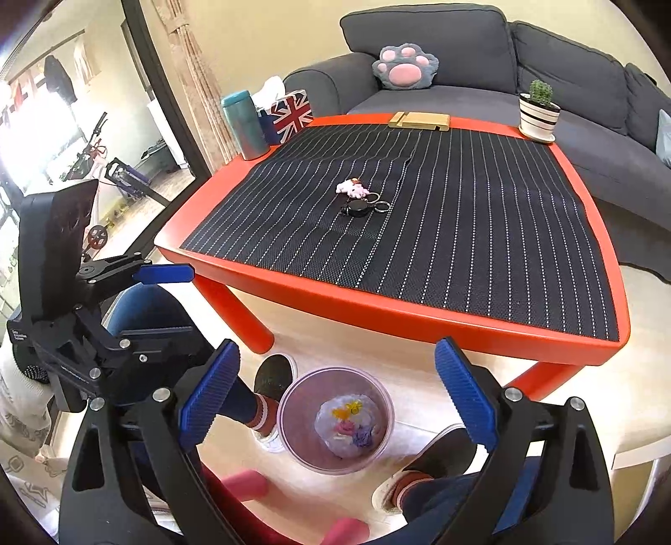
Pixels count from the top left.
Question: I'd like the distance from the camera to point (253, 468).
Answer: 20.3 in.

Question: Is point (128, 181) less than 33 in out from the lens?
Answer: No.

Question: Could you work out the distance between point (134, 170) and point (255, 69)?
Answer: 41.0 in.

Question: Is the camera closer to point (147, 154) than to point (474, 315)?
Answer: No.

Question: Next: point (134, 170) or point (255, 69), which is closer to the camera?
Answer: Point (255, 69).

Question: How far away from the viewer does point (256, 279) sit?
Answer: 11.0 in.

